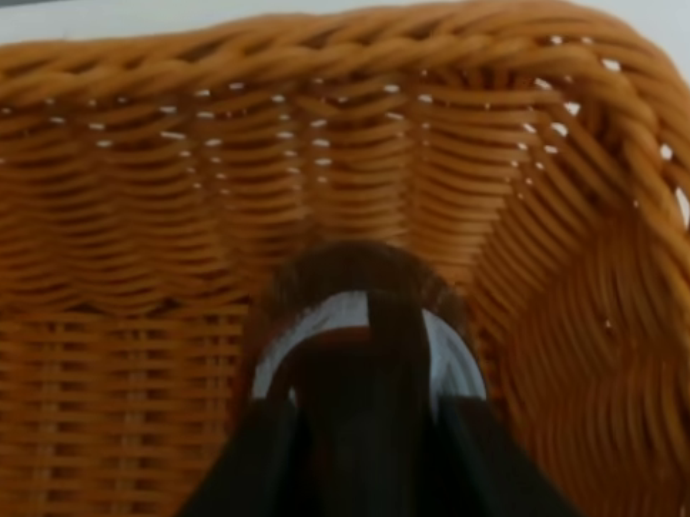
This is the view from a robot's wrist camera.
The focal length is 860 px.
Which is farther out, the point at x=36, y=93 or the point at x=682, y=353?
point at x=36, y=93

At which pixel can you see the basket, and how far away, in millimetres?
x=100, y=178, 187 millimetres

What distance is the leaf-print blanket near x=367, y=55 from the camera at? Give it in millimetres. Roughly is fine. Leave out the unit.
Not in the image.

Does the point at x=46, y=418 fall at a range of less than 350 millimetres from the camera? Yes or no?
Yes.

